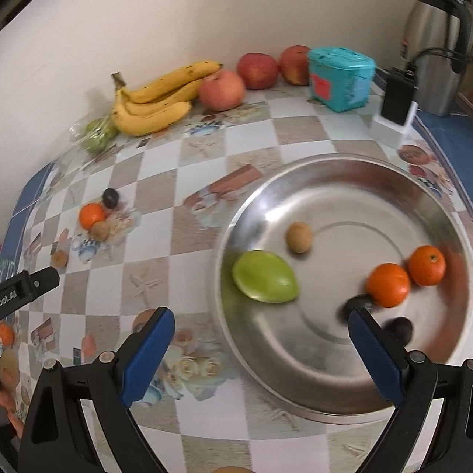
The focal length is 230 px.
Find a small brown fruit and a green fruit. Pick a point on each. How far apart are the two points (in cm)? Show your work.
Small brown fruit: pixel (299, 236), depth ≈ 18.9 cm
Green fruit: pixel (265, 277), depth ≈ 16.8 cm
Gap in the image plane ≈ 4.3 cm
Depth gap = 18.9 − 16.8 = 2.1 cm
Straight-line distance = √(gap in the image plane² + depth gap²) = √(4.3² + 2.1²) = 4.8 cm
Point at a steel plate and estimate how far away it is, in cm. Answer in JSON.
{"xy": [335, 178], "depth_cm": 21.3}
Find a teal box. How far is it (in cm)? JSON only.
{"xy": [340, 79], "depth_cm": 22.4}
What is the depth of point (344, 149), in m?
0.246
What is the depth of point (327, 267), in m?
0.197
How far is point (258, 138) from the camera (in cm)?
27.2
